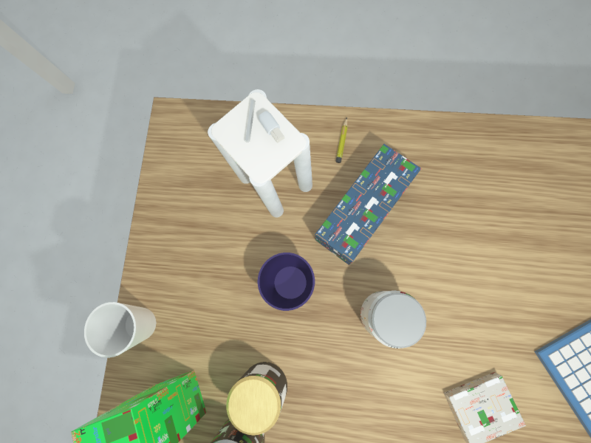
The distance between the lens and the cup at (286, 281) is 61.6 centimetres.
Measured from the camera, the farther of the pencil at (341, 142) and the box at (484, 409) is the pencil.
The real-world distance between the pencil at (341, 142) and the box at (484, 409) is approximately 48.0 centimetres.
Seen from the camera, of the surface at (172, 399) and the surface at (217, 368) the further one is the surface at (217, 368).
Comparing how far the surface at (239, 392) and the surface at (350, 237) are from the camera, the farther is the surface at (350, 237).
The depth gap between the surface at (349, 194) and the farther surface at (48, 267) is 92.7 centimetres.
